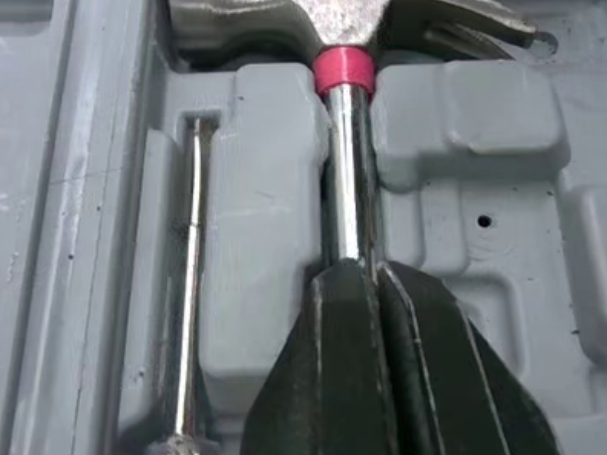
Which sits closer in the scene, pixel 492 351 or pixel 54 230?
pixel 492 351

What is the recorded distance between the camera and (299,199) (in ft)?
0.344

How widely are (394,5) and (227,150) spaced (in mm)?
45

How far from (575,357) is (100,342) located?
81mm

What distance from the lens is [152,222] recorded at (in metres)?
0.105

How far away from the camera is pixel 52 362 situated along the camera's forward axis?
0.302ft

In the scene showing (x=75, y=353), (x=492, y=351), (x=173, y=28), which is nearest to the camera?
(x=492, y=351)

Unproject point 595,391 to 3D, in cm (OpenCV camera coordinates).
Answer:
(5.2, 2.9, 10.1)

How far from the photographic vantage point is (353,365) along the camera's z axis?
66 mm

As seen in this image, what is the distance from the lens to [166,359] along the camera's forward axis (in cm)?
9.9

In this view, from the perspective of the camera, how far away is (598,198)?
10.6 centimetres

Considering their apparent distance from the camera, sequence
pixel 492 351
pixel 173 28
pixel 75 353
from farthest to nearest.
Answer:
pixel 173 28 > pixel 75 353 > pixel 492 351

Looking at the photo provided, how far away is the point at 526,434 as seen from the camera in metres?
0.059

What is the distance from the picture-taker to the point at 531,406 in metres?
0.062

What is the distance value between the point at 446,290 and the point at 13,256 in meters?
0.069

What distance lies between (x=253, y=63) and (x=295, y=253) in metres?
0.048

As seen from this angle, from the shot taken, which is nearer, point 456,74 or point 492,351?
point 492,351

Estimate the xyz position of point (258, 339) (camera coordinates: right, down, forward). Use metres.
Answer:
(-0.007, 0.018, 0.094)

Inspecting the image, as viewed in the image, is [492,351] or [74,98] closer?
[492,351]

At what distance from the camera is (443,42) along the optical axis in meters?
0.124

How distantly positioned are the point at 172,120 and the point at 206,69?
0.017 meters

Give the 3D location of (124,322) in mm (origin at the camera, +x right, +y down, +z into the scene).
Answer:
(-29, 15, 98)

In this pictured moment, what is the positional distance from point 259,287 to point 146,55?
0.049 m
